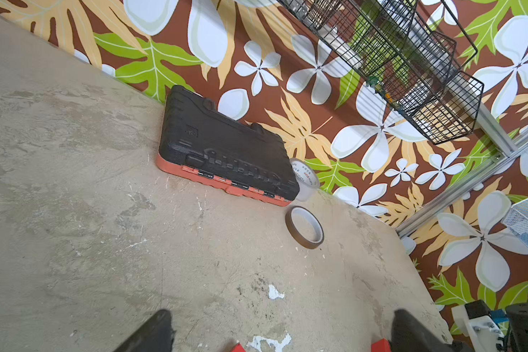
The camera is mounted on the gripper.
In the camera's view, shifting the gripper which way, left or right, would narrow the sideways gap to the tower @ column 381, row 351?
Right.
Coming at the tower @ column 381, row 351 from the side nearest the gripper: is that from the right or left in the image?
Left.
